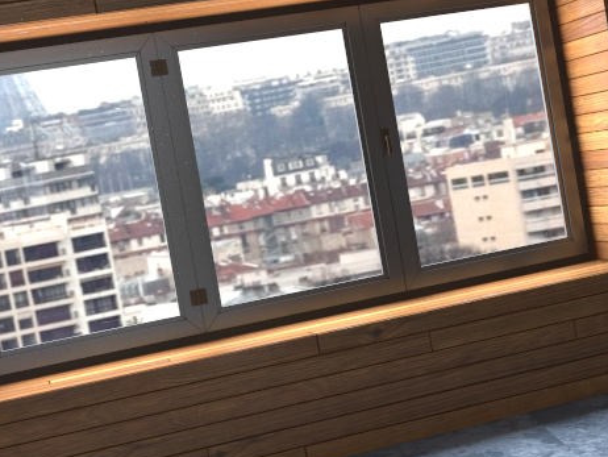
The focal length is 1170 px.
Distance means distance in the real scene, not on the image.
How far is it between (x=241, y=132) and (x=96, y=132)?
64 centimetres

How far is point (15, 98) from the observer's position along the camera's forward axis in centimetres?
500

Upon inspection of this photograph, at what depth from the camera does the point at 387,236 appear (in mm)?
5408

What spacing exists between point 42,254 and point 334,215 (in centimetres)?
131

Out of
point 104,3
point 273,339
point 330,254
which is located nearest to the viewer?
point 104,3

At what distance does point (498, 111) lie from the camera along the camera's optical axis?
5.56 meters

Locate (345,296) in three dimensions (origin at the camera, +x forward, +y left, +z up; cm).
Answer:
(536, -19, -31)

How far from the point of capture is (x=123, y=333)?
5.11m

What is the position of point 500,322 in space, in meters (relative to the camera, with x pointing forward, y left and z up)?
(5.06, -0.86, -0.41)

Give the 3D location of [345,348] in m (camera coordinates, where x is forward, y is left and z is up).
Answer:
(4.89, -0.17, -0.50)

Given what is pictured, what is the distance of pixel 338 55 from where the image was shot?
5.36 meters

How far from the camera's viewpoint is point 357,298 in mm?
5376

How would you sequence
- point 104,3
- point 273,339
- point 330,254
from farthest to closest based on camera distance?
point 330,254 > point 273,339 > point 104,3

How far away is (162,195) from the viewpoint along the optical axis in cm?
516

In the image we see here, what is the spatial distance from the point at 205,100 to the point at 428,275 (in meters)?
1.32

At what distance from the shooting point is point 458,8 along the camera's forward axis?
18.0 feet

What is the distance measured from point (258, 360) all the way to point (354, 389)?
1.42 ft

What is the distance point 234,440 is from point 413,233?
133 cm

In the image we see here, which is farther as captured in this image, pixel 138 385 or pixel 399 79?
pixel 399 79

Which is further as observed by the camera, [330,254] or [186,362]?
[330,254]

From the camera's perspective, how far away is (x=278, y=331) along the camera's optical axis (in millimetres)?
5131

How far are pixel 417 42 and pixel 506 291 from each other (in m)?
1.25
